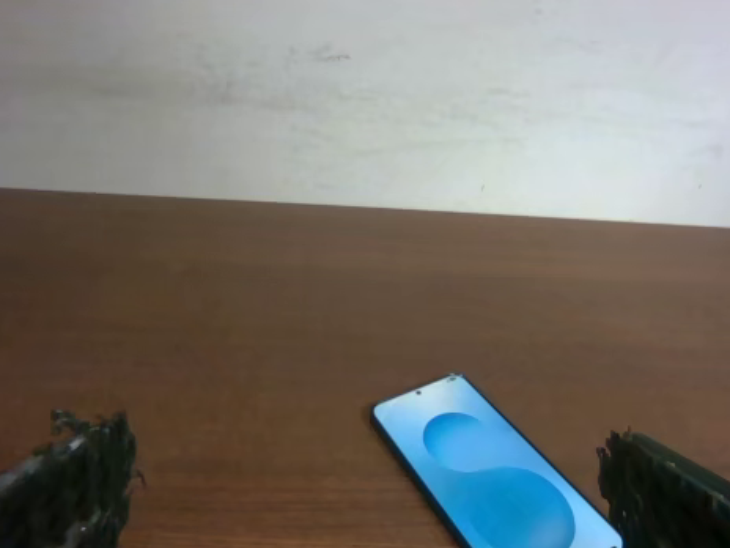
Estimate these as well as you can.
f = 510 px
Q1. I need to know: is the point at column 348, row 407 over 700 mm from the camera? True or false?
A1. False

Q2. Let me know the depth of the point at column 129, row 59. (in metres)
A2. The camera sees the point at column 129, row 59 at a depth of 0.555 m.

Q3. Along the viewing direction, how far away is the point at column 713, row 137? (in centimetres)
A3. The camera sees the point at column 713, row 137 at a depth of 57.5 cm.

